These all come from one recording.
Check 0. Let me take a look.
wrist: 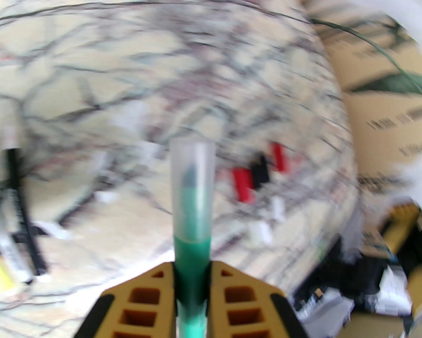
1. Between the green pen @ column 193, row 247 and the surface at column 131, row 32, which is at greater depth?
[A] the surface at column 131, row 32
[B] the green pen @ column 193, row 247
A
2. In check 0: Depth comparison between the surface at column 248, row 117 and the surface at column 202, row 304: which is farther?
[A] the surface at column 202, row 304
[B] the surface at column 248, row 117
B
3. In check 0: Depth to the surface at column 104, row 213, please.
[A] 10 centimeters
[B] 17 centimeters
B
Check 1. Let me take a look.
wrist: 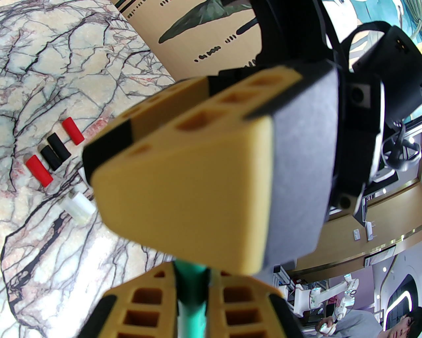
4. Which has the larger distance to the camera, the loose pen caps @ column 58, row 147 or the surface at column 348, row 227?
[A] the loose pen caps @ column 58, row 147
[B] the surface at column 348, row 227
B
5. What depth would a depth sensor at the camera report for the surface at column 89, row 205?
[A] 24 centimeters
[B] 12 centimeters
A
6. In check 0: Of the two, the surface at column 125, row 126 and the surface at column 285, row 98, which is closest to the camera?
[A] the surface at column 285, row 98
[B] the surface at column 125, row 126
B
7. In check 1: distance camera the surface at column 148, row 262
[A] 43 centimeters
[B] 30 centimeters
B
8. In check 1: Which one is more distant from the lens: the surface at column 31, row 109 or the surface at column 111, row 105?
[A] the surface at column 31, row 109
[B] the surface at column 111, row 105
B
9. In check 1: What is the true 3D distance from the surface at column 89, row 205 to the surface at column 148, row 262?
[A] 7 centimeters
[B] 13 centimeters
B
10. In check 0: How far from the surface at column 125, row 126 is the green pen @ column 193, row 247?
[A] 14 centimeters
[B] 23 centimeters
A
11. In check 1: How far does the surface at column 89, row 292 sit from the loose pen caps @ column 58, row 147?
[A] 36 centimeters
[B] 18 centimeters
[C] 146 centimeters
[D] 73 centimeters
B
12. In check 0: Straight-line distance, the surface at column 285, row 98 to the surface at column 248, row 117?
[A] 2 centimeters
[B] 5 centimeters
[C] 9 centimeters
C
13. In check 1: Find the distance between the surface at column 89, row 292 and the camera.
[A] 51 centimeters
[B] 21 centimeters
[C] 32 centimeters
B
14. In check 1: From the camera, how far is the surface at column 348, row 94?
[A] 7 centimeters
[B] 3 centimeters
A
